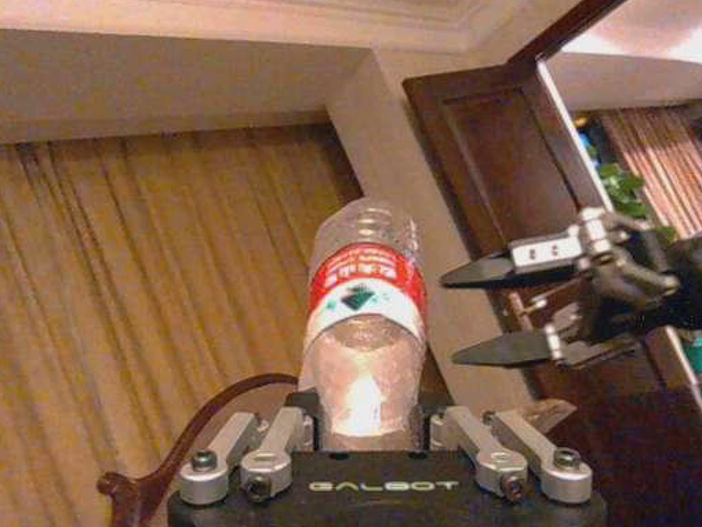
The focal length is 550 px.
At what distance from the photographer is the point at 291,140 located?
124.19 inches

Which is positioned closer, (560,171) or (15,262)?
(15,262)

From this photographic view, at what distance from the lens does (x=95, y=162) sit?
95.90 inches

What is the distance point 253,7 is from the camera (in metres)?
2.152

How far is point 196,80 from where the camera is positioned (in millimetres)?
2224

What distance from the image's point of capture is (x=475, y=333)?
2.368 m

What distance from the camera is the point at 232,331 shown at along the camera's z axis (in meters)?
2.516

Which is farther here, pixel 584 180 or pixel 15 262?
pixel 584 180

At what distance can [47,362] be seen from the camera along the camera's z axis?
201.1 centimetres

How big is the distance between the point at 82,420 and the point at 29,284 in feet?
1.855

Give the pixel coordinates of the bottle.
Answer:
(364, 320)

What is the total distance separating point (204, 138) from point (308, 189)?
625 mm

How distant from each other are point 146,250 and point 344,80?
48.82 inches

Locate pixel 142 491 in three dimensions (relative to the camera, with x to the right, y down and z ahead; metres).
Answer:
(-0.628, 0.688, 1.597)

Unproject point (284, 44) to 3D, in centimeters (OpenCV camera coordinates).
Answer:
(-26.7, -88.0, 220.0)

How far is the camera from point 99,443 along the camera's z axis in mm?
2020

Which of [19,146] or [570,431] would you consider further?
[19,146]

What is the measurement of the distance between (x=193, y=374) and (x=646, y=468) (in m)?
2.008
